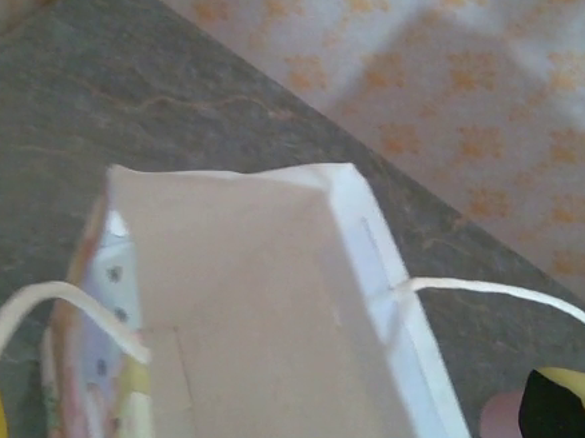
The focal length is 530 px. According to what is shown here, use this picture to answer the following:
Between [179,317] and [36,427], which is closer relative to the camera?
[36,427]

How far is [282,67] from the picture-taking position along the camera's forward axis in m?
0.64

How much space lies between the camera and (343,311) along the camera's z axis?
0.25m

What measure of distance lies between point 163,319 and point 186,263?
133 mm

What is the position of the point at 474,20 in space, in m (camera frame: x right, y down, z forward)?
(0.182, -0.199, 0.532)

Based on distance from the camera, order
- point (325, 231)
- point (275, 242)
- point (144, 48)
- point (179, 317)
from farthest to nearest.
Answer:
point (144, 48) → point (179, 317) → point (275, 242) → point (325, 231)

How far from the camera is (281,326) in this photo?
11.71 inches

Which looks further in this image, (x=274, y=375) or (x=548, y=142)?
(x=548, y=142)

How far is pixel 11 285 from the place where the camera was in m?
0.40

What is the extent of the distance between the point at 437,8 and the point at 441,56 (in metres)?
0.05

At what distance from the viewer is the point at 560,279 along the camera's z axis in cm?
74.2

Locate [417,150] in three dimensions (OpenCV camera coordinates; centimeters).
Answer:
(15.5, -8.6, 66.7)

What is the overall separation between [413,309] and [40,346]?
0.29 m

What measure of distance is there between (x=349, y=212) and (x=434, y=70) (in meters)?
0.39

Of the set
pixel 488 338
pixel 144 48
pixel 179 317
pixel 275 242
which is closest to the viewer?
pixel 275 242

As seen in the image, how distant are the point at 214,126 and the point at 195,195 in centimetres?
36.4

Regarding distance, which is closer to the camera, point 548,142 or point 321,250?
point 321,250

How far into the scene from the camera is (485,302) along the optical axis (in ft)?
2.15

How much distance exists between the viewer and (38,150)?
462mm

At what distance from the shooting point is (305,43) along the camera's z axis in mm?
610

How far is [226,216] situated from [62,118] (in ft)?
1.04

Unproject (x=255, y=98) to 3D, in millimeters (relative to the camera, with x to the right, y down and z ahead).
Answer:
(-45, -146, 628)

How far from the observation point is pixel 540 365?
2.127 feet
